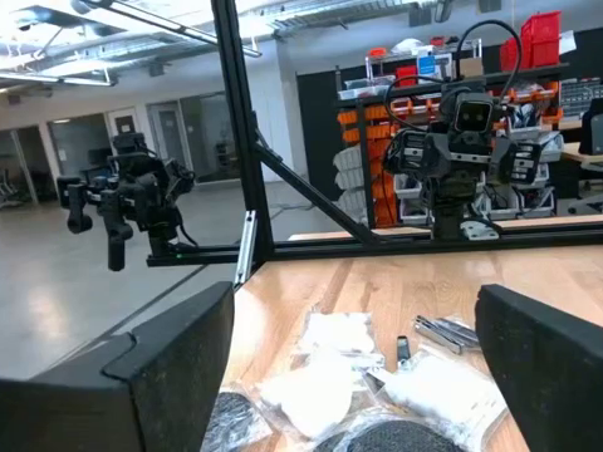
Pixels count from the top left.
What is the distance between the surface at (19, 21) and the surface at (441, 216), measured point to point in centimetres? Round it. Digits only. 544
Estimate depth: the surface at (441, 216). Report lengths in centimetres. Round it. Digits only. 72
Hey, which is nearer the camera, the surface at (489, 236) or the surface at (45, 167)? surface at (489, 236)
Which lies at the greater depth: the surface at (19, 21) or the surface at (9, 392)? surface at (19, 21)
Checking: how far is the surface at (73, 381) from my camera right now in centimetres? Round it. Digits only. 6
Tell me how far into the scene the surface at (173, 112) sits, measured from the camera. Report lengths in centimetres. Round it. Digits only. 560
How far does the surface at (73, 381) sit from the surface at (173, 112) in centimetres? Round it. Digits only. 600
